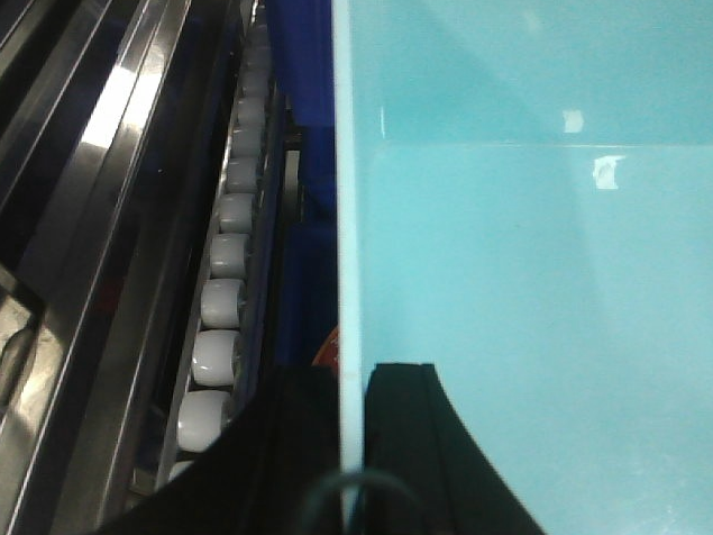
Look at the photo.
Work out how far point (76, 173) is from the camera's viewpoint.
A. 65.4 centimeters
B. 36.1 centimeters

B. 36.1 centimeters

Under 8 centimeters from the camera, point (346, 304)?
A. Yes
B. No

B. No

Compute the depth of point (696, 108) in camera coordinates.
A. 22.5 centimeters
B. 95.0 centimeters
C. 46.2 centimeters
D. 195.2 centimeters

A. 22.5 centimeters

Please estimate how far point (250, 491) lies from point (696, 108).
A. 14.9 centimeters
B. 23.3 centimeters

B. 23.3 centimeters

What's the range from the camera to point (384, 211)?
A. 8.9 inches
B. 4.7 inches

A. 8.9 inches

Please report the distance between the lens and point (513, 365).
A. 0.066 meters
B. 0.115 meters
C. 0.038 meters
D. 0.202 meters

D. 0.202 meters

